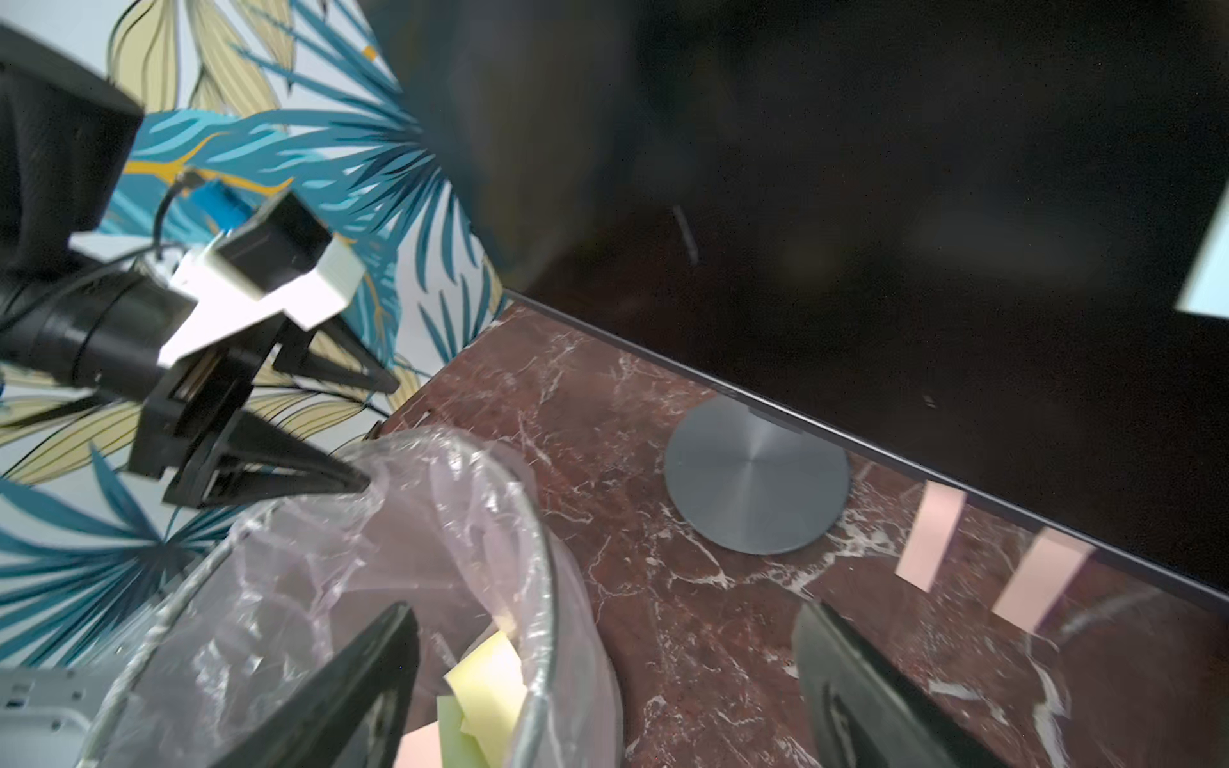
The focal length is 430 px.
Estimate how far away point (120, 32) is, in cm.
43.4
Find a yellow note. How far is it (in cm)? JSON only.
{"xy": [484, 681], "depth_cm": 34.5}
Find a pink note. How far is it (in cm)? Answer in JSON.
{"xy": [941, 505], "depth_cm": 28.0}
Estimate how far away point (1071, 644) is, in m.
0.342
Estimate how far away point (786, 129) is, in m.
0.196
